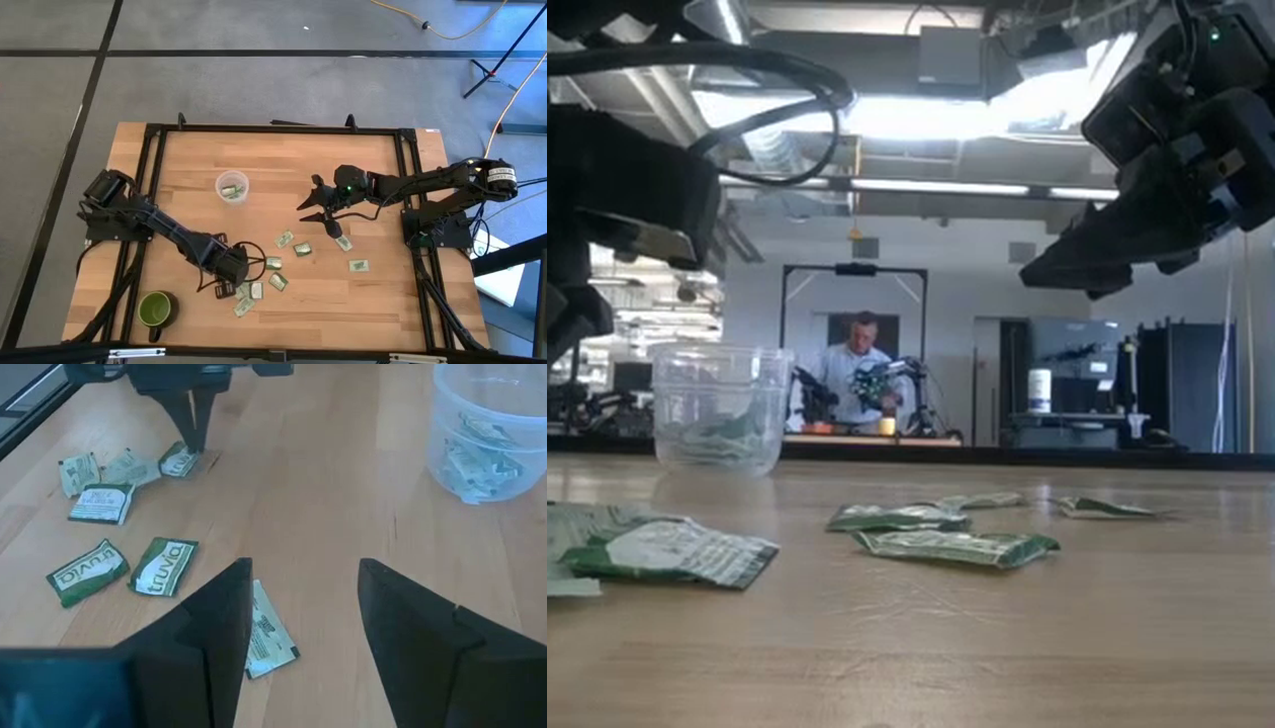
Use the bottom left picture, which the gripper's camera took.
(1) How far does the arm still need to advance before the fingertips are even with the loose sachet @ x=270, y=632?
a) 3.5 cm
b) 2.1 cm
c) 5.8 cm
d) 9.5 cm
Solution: d
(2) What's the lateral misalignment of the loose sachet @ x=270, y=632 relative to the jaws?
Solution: left: 1.0 cm
